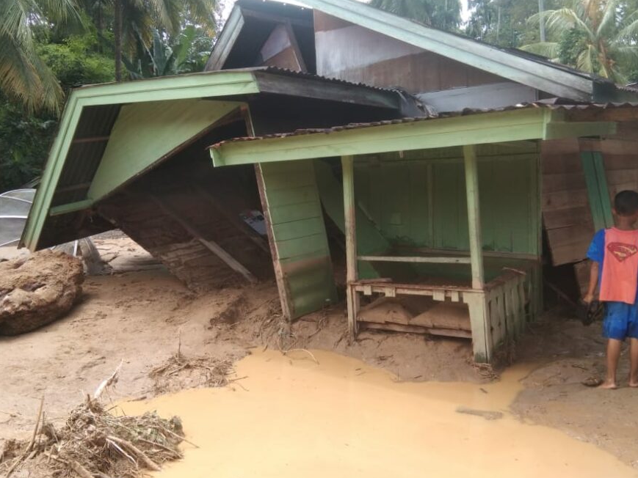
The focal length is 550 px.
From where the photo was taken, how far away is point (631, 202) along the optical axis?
4336mm

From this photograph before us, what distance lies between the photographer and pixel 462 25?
144ft

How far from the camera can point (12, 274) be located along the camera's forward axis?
22.6ft

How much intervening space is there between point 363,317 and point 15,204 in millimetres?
7188

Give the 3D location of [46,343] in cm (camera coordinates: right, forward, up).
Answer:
(-320, 639, -123)

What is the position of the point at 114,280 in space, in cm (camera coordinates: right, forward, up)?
(-338, 901, -68)

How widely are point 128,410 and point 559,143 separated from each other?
550 centimetres

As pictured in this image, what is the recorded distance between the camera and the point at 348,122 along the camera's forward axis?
8.65 meters

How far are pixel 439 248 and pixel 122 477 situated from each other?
15.8ft

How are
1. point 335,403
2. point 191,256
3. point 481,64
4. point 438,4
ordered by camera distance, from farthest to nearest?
point 438,4 > point 191,256 > point 481,64 > point 335,403

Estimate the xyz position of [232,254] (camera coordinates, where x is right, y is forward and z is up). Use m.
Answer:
(-1.38, 8.70, -0.24)

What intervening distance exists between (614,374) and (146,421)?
374cm

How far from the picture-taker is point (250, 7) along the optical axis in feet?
30.5

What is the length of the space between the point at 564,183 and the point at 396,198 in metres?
2.07

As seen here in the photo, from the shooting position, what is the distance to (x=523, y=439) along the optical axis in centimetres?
405

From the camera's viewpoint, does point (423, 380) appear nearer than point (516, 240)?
Yes

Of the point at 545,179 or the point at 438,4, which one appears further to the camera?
the point at 438,4

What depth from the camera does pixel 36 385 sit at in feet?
17.8

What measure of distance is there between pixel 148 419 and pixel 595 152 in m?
6.26

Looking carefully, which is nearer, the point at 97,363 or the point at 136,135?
the point at 97,363

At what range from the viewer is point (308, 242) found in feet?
22.5

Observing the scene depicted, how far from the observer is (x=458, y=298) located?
5.30m

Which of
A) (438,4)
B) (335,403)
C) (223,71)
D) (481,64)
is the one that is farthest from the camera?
(438,4)
